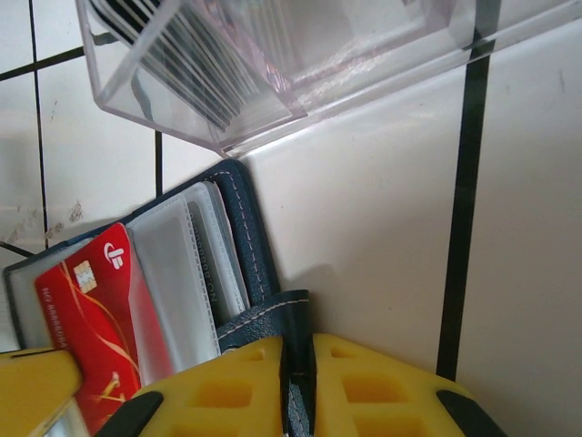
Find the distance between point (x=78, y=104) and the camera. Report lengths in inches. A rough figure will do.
Relative to the camera, point (x=78, y=104) sits at a depth of 6 inches.

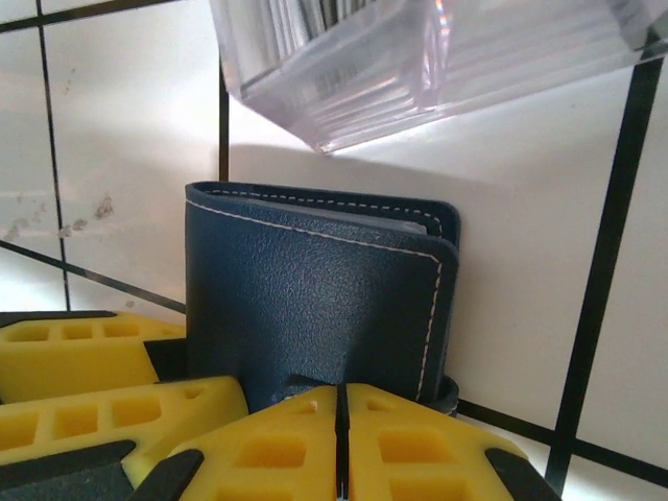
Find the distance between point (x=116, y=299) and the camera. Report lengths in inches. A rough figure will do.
Relative to the camera, point (x=116, y=299) sits at a depth of 7 inches.

